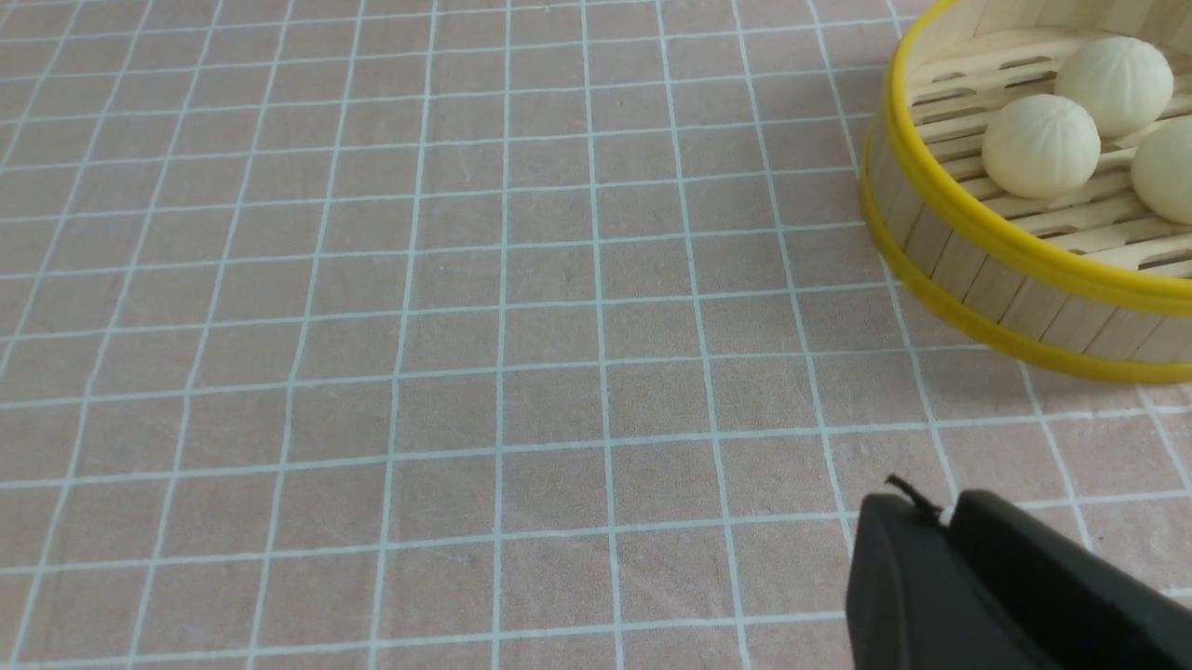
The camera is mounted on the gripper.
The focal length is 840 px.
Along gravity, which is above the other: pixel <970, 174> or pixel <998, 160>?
Pixel <998, 160> is higher.
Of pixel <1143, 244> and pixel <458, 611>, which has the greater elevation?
It's pixel <1143, 244>.
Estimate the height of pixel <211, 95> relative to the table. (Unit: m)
It's 0.000 meters up.
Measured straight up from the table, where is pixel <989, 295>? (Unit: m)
Its height is 0.029 meters.
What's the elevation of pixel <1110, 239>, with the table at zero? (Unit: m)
It's 0.028 meters up.
